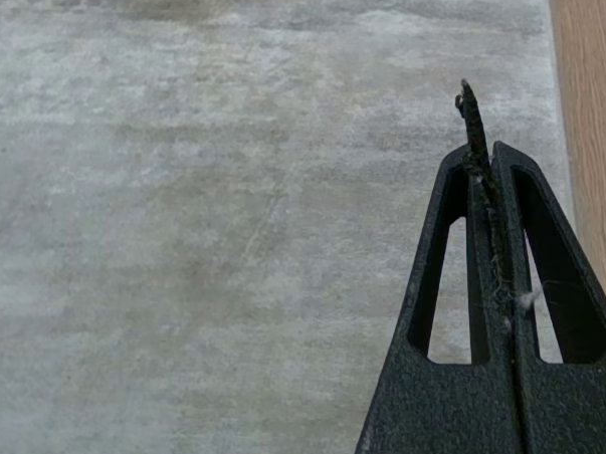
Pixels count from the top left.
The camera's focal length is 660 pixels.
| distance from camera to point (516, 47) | 115.2 centimeters. |
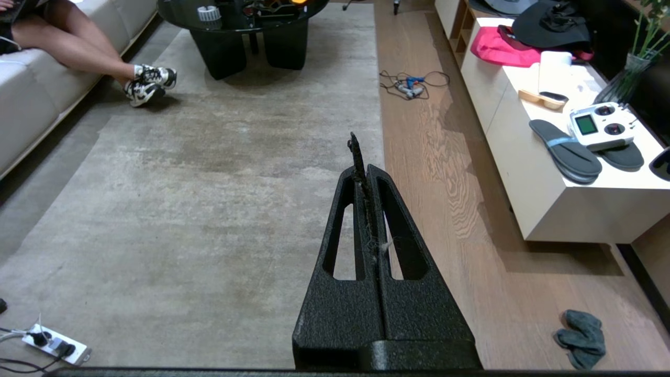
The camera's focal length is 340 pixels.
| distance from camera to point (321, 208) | 141.6 centimeters. |
